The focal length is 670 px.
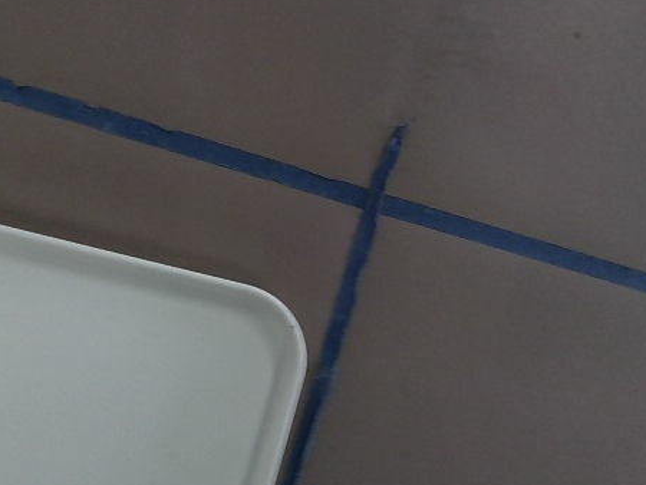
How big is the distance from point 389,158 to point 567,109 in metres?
0.10

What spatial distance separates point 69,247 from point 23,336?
1.68 inches

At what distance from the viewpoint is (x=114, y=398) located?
28.9cm

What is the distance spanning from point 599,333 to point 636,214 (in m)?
0.07

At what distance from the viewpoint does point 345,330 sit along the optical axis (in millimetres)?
317

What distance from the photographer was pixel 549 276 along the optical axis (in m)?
0.34

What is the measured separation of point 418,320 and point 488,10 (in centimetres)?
15.9

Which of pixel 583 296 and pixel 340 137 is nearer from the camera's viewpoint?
pixel 340 137

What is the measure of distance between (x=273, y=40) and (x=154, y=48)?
5.4 centimetres

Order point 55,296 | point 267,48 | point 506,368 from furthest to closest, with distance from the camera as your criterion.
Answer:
point 506,368 → point 267,48 → point 55,296

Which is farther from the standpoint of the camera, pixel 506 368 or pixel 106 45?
pixel 506 368

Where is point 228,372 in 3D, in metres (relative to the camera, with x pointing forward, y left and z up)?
(0.301, 0.043, -0.059)

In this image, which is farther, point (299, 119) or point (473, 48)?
point (473, 48)

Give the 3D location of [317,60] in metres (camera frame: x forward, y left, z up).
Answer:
(0.318, 0.002, 0.086)

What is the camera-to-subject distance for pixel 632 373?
0.35 metres

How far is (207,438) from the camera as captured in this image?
11.69 inches

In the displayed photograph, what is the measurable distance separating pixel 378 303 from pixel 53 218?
0.15 metres

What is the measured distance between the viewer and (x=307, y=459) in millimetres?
311

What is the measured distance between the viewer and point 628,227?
1.155 ft

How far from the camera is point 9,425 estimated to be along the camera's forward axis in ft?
0.92

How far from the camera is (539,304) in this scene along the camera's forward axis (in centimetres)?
33.9

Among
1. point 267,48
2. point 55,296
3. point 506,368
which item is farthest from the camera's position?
point 506,368

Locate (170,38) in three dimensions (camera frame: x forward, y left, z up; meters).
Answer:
(0.304, 0.069, 0.092)
